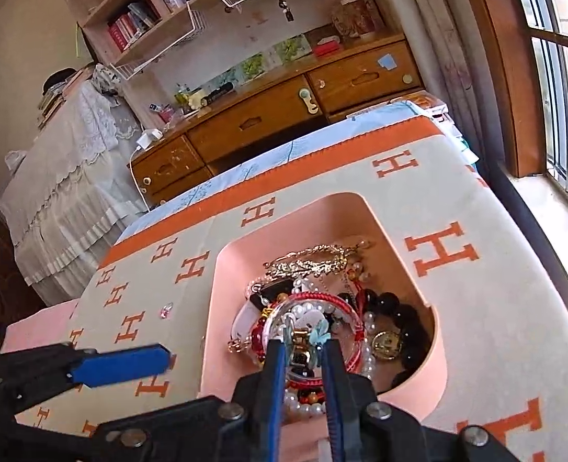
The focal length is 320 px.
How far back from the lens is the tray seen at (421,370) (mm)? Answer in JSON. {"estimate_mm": 107}
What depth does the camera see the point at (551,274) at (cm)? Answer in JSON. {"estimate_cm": 52.2}
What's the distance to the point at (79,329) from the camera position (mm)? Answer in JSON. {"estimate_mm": 427}
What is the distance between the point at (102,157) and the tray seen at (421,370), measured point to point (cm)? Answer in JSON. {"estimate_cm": 155.4}
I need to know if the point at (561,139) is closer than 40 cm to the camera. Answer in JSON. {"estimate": false}
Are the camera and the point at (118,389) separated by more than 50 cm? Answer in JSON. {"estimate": false}
